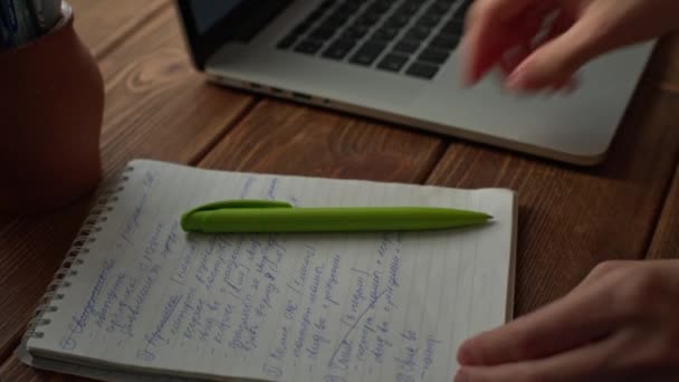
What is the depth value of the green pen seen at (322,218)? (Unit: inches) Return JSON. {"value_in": 20.0}
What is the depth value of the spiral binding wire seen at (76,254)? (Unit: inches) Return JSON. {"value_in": 20.2}
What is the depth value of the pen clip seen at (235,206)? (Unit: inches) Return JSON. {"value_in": 20.4}
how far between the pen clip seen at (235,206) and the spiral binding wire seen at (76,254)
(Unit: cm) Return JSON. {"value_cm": 7.6}
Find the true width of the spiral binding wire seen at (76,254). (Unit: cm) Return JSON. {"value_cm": 0.8}
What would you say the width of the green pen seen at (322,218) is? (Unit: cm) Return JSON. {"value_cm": 1.1}
